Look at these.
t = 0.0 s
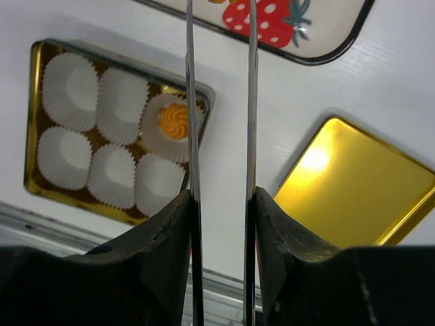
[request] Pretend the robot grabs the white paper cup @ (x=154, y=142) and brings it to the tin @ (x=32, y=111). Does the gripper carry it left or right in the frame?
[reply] Left
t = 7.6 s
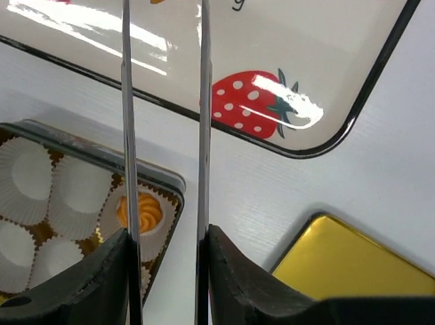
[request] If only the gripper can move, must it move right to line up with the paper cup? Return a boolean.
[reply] False
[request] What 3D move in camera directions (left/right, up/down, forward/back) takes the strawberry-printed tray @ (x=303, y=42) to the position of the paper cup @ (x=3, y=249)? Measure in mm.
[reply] Left by 281 millimeters; down by 183 millimeters; forward by 60 millimeters
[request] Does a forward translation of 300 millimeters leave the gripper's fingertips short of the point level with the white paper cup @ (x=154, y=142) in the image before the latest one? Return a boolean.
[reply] False
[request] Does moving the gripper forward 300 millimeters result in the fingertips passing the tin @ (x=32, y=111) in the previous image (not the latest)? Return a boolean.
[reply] True
